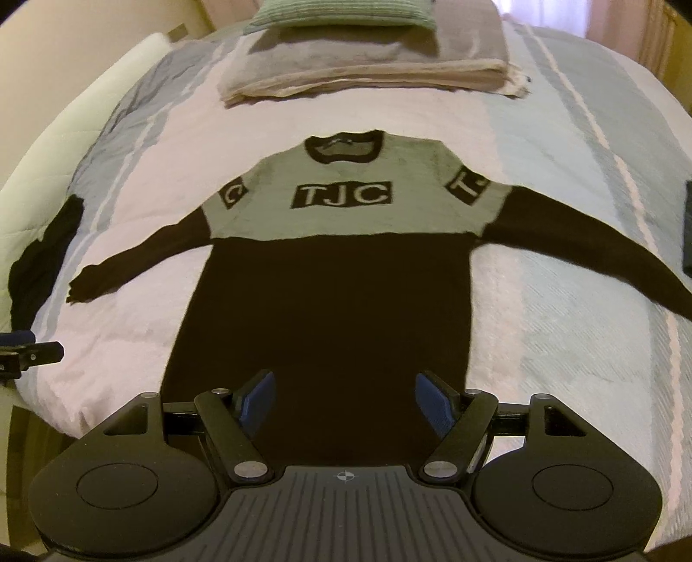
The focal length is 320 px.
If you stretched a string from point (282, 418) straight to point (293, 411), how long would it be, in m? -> Close to 0.015 meters.
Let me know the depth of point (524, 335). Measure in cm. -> The depth is 32.9 centimeters.
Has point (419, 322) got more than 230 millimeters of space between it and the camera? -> yes
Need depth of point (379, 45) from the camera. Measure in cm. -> Estimated at 51.0 centimeters.
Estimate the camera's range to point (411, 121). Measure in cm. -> About 53.2 centimeters.
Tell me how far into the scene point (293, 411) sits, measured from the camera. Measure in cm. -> I'd say 33.6 centimeters.
